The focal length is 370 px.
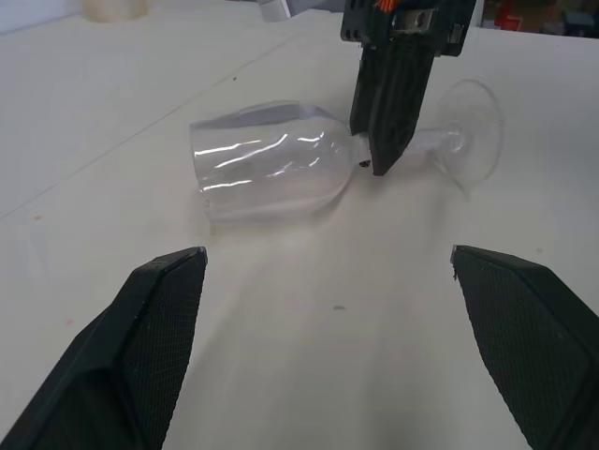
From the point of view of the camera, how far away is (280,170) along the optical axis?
21.0 cm

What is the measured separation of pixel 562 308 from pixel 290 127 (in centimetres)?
17.1

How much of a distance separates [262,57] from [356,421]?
0.453m

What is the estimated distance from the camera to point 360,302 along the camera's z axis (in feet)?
0.628

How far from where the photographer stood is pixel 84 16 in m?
0.667

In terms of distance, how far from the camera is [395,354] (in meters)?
0.166

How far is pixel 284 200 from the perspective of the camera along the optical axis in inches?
8.55

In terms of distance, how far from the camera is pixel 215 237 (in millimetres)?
229

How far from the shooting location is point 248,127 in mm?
209

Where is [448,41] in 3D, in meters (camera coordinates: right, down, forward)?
(0.076, -0.095, 0.185)

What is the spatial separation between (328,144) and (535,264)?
15.1 cm

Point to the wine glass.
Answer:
(267, 169)

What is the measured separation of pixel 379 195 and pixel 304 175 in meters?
0.068

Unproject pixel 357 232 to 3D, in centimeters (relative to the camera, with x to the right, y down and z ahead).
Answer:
(3.6, 0.4, 23.0)

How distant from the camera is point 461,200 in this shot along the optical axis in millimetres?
251
